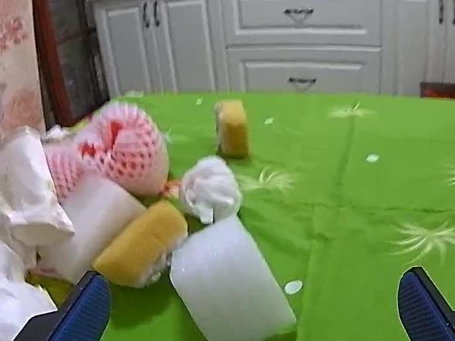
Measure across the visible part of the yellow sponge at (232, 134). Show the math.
True size ~ 6.3 cm
Endpoints: (229, 100), (235, 156)
Size in pixels = sqrt((235 - 229)**2 + (156 - 100)**2) = 56 px
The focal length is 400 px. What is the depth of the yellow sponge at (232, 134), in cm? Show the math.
Depth = focal length * true size / size in pixels = 400 * 6.3 / 56 = 45.0 cm
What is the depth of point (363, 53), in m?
1.695
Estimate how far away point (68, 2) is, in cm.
204.5
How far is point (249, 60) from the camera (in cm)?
186.8
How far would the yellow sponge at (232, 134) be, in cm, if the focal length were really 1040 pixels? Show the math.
Depth = focal length * true size / size in pixels = 1040 * 6.3 / 56 = 117.0 cm
